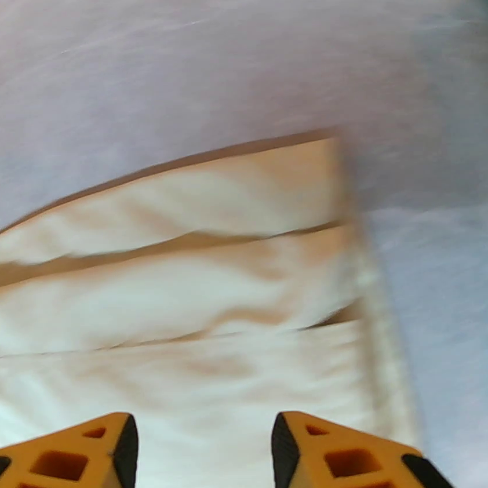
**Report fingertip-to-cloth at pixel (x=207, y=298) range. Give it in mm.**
106

